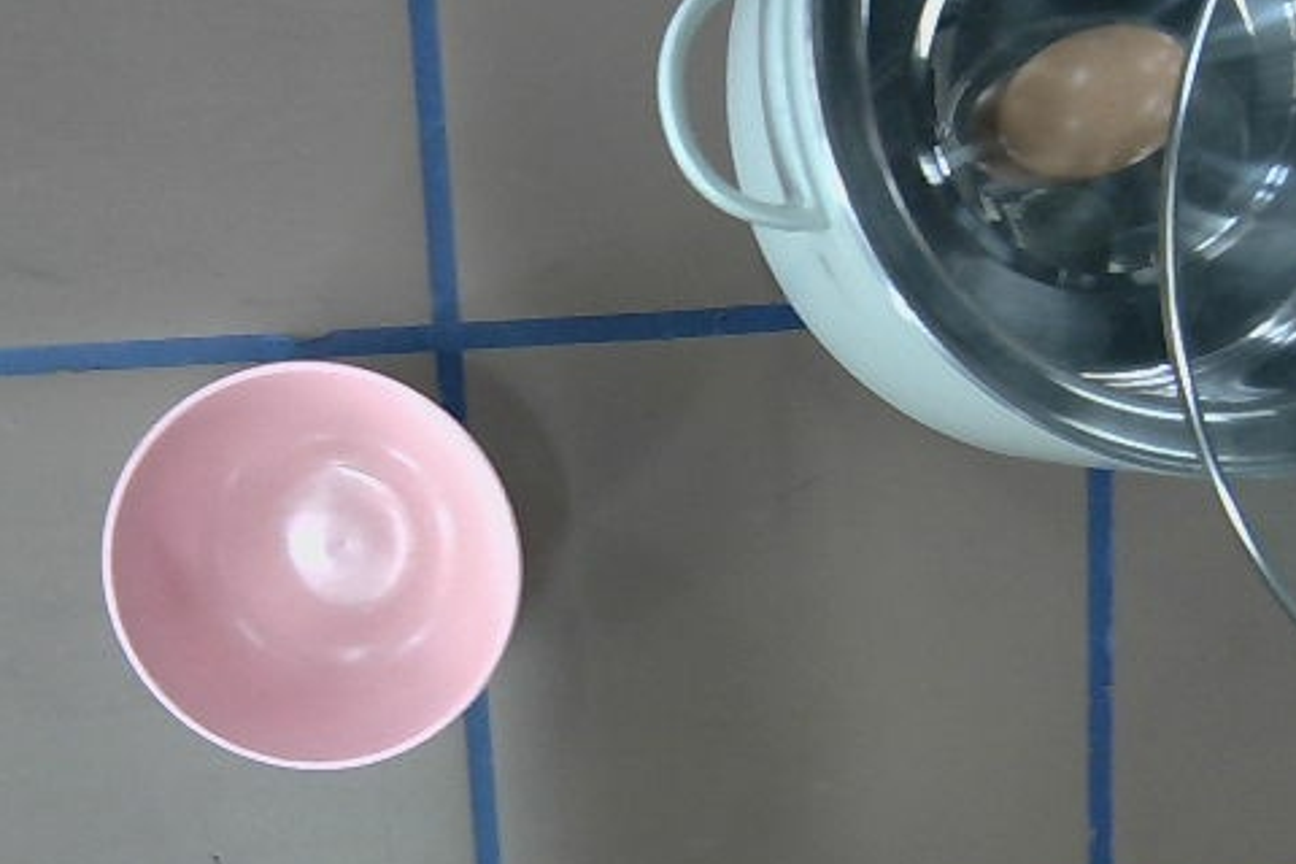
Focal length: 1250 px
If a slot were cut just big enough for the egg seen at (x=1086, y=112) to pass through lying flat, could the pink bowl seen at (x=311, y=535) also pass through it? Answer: No.
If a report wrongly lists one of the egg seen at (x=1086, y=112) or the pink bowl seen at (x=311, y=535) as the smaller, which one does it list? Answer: The pink bowl.
